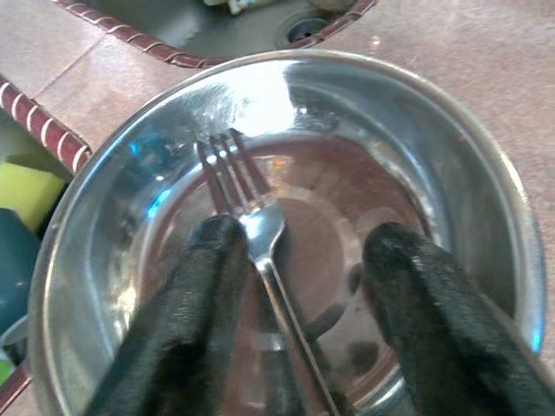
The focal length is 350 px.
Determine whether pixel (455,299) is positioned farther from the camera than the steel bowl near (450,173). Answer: No
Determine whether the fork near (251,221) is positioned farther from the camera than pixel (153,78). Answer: No
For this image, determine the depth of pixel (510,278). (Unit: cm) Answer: About 8.0 centimeters
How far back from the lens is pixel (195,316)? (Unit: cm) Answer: About 6.1 centimeters
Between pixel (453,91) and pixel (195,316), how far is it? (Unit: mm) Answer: About 135 millimeters
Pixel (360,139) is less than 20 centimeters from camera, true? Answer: Yes
